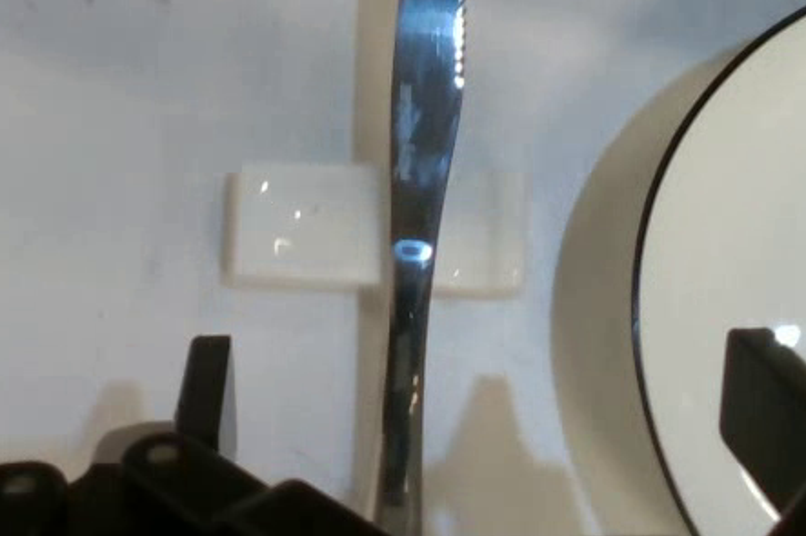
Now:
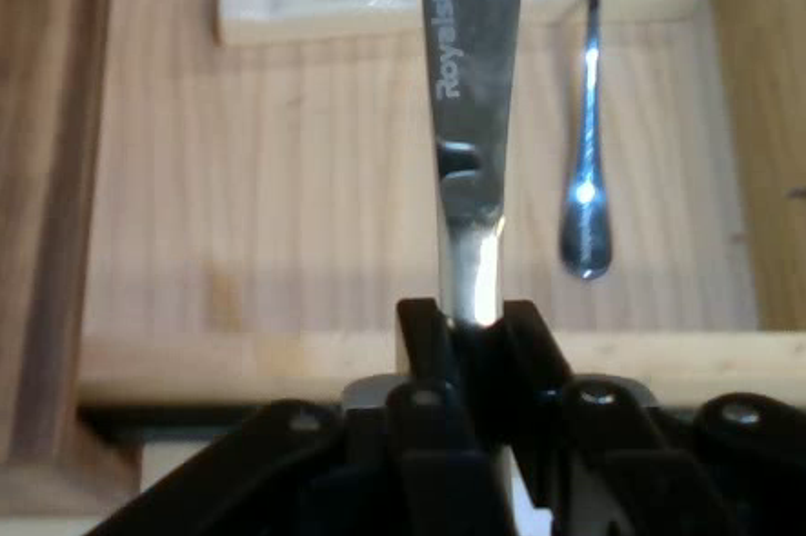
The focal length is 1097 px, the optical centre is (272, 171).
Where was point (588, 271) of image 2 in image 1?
out of view
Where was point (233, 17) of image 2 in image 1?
out of view
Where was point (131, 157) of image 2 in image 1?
out of view
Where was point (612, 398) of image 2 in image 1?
on the gripper
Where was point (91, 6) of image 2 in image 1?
out of view
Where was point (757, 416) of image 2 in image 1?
on the gripper
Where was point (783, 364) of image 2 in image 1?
out of view
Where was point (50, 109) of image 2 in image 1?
out of view
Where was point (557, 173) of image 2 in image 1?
out of view
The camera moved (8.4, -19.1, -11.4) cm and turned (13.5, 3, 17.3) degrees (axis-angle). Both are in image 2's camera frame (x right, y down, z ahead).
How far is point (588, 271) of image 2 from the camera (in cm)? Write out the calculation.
Match in image 1: out of view, so can't triangulate
Depth by eye ≈ 45.3 cm
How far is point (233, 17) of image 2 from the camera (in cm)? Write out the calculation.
Match in image 1: out of view, so can't triangulate
Depth by eye ≈ 49.1 cm
